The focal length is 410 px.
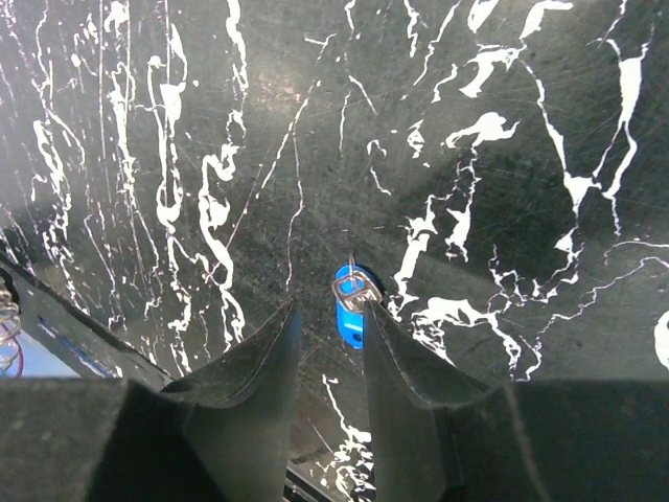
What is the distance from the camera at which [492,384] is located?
18.4 centimetres

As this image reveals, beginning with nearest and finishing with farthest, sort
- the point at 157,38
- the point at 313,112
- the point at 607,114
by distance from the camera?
the point at 607,114 → the point at 313,112 → the point at 157,38

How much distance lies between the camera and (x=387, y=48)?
0.142m

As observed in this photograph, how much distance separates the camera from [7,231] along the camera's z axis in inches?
16.90

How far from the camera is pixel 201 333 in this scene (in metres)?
0.304

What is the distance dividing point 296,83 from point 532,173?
0.098m

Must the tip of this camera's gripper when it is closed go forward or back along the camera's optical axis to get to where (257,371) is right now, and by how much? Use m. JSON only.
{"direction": "back", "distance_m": 0.067}

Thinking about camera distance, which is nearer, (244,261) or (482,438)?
(482,438)

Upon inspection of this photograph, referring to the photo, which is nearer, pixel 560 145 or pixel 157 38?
pixel 560 145

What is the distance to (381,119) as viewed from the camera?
0.155 metres

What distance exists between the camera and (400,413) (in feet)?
0.209

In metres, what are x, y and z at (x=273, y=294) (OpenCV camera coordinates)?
(-0.036, 0.023, 0.238)

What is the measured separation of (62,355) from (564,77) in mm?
614

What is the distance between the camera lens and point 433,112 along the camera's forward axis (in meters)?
0.144

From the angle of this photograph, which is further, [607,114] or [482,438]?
[607,114]

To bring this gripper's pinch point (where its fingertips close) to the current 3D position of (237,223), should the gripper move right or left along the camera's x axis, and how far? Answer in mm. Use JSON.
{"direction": "left", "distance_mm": 52}

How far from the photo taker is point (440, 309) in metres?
0.180

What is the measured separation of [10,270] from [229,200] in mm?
442

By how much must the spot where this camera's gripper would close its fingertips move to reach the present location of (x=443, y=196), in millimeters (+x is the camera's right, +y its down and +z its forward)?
(43, -42, 7)

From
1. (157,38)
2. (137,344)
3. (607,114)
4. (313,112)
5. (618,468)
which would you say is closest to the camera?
(618,468)

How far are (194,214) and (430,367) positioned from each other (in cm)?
19.4

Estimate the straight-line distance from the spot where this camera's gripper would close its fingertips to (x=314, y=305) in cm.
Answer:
7.5

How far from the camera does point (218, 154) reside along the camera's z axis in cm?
21.0

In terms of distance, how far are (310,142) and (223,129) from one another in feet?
0.170

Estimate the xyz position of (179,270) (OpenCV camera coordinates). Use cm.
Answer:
(-10.7, 1.0, 28.1)

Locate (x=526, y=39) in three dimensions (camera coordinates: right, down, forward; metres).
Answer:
(0.057, -0.064, 0.120)

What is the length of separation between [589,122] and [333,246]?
0.370ft
